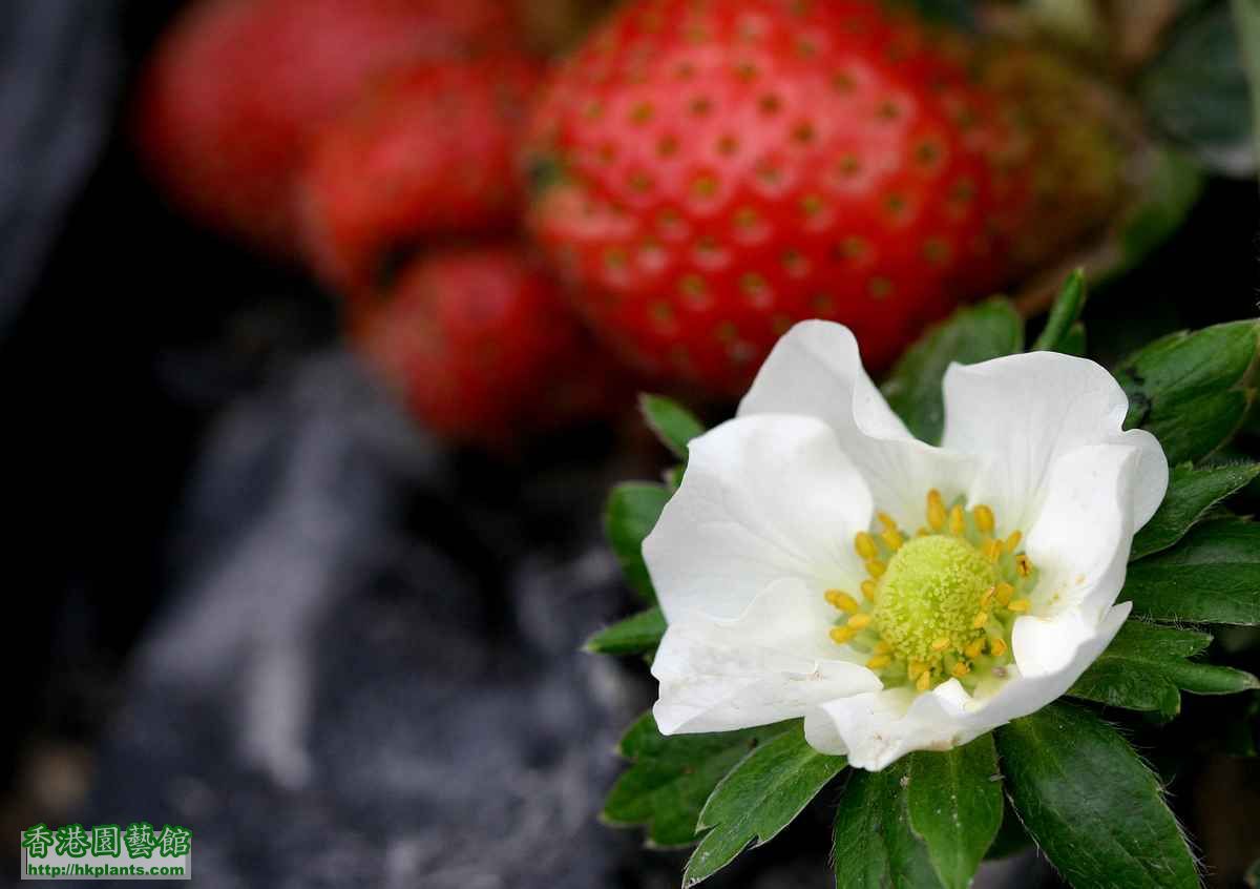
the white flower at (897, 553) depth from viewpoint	10.8cm
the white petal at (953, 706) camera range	9.6cm
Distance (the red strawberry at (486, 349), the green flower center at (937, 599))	7.1cm
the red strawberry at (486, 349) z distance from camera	16.8cm
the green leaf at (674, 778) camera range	11.0cm
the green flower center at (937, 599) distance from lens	10.5cm
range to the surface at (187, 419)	20.3cm
